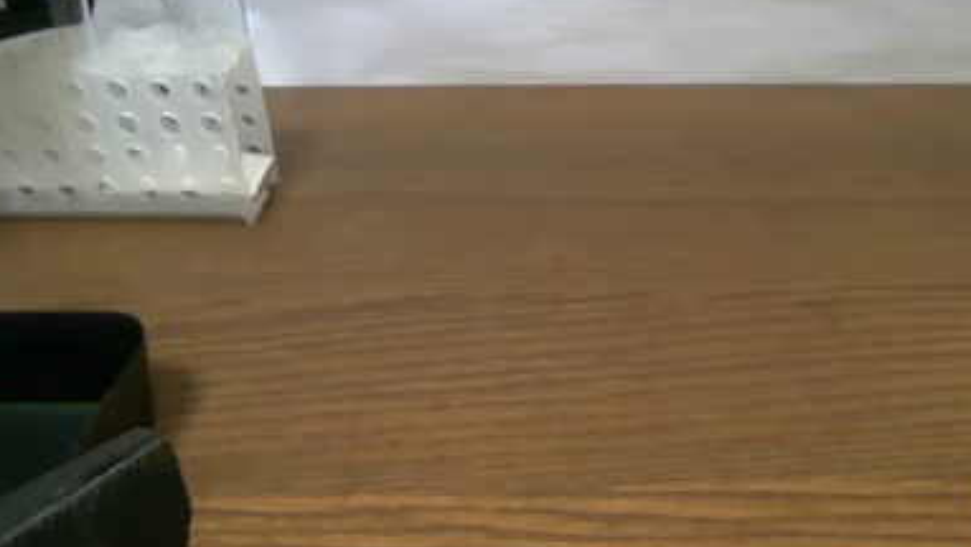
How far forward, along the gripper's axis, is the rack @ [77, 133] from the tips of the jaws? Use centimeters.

The approach-axis offset between the TCP and the rack @ [77, 133] is 29.8 centimeters.

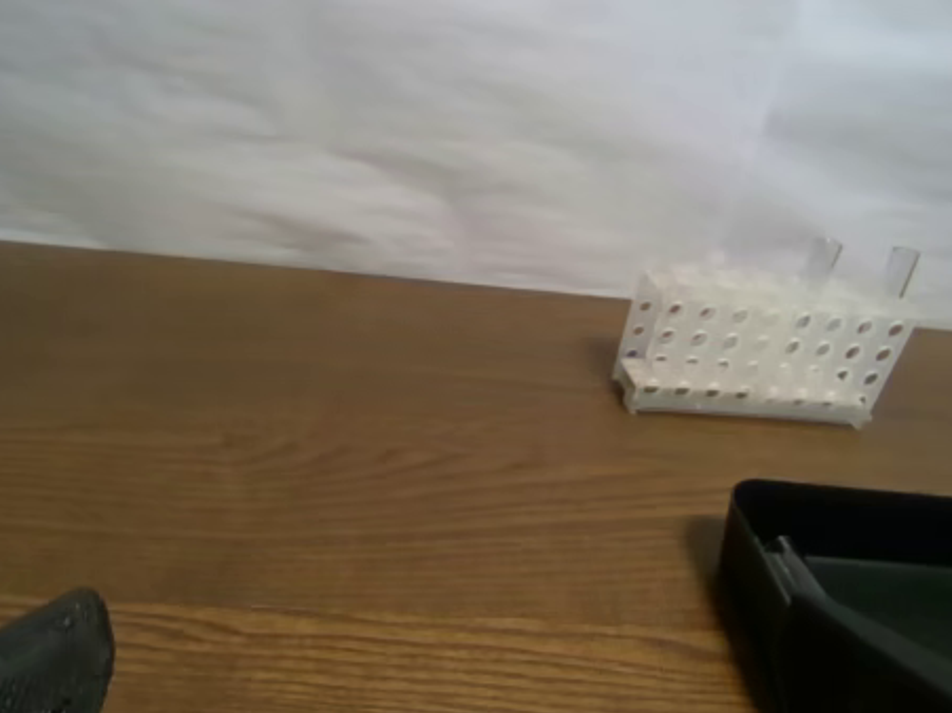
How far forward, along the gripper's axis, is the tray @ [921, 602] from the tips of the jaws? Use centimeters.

The approach-axis offset between the TCP and the tray @ [921, 602] is 19.5 centimeters.

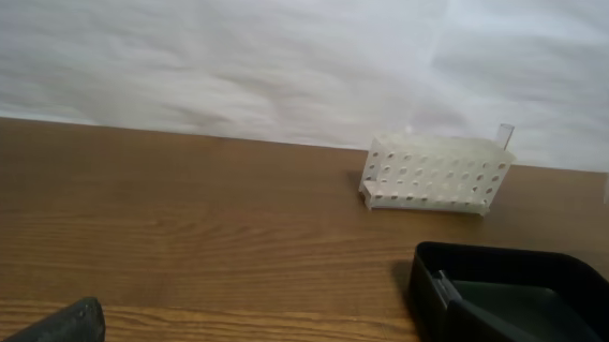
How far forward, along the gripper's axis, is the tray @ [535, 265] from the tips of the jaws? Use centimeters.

The approach-axis offset between the TCP and the tray @ [535, 265] is 22.2 centimeters.

